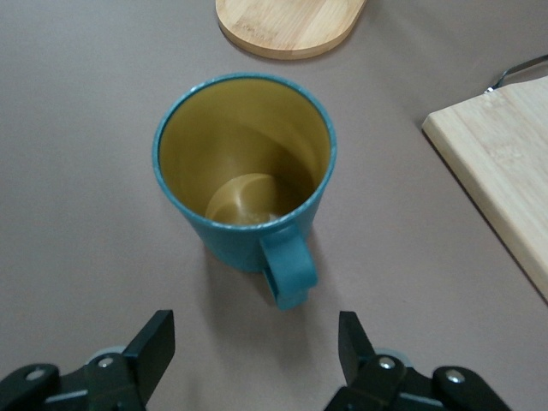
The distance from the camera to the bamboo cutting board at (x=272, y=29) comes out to thirty centimetres.
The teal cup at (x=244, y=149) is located twelve centimetres from the end effector's fingertips.
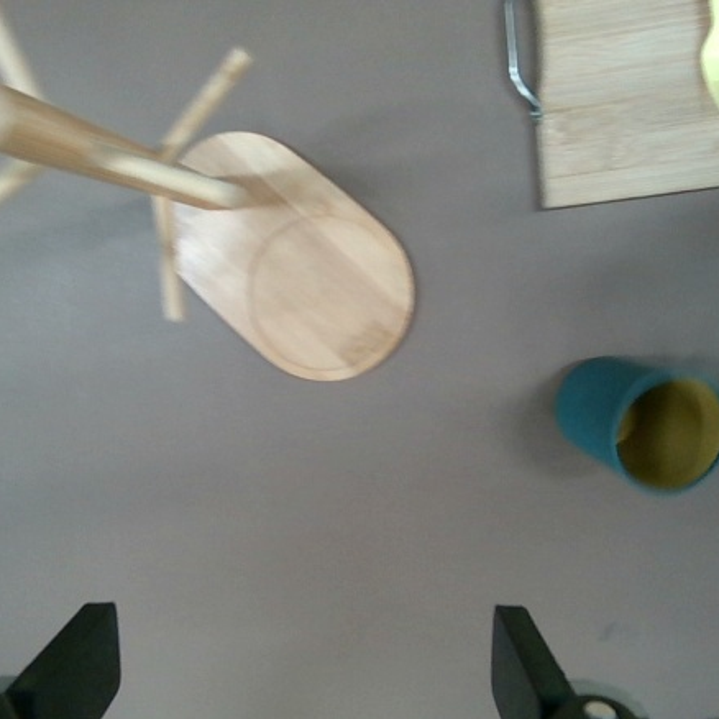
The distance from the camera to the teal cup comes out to forty centimetres.
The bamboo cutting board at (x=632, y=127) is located forty-four centimetres from the end effector's fingertips.
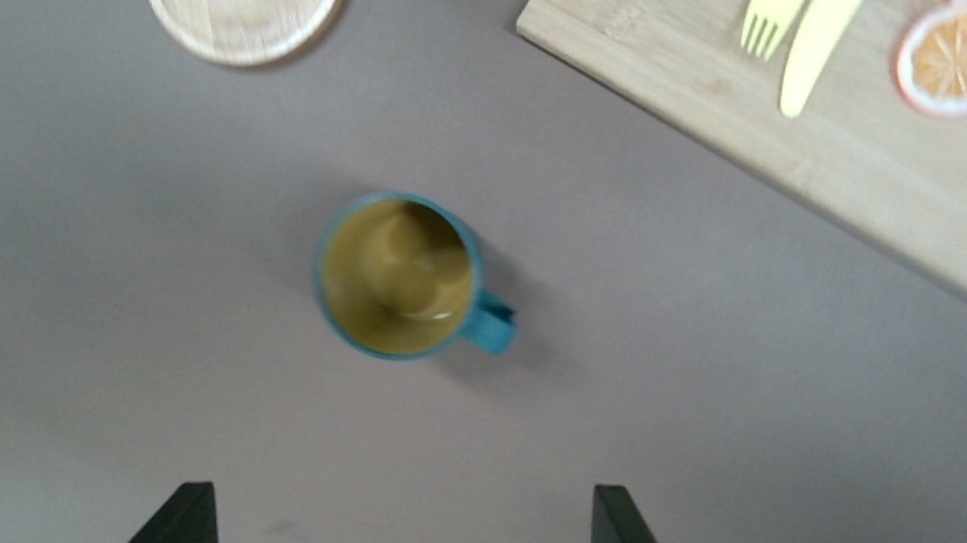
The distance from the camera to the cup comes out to forty-one centimetres.
